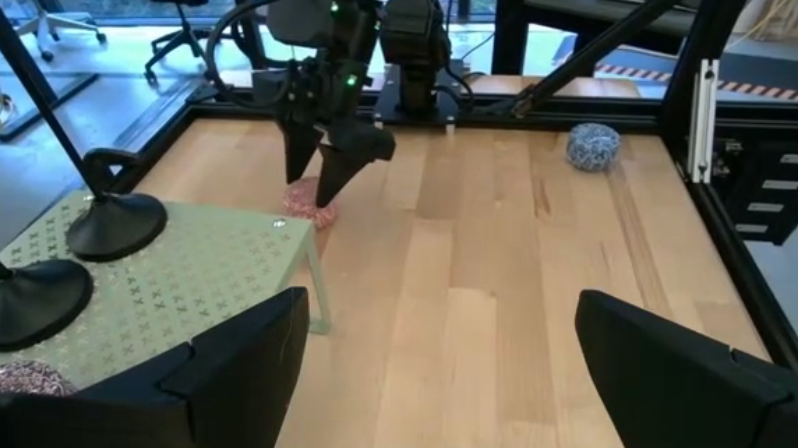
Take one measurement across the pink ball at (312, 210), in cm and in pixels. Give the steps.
Actual span ≈ 6.1 cm
Endpoints: (294, 183), (324, 227)
Span in pixels = √((324 − 294)² + (227 − 183)²) = 53 px
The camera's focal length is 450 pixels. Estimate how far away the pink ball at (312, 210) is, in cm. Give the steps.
Depth = focal length × actual span / span in pixels = 450 × 6.1 / 53 = 51.8 cm
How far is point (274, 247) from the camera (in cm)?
32.2
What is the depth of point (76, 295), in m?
0.28
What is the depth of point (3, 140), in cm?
236.3
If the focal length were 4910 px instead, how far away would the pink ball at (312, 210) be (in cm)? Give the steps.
Depth = focal length × actual span / span in pixels = 4910 × 6.1 / 53 = 565.1 cm
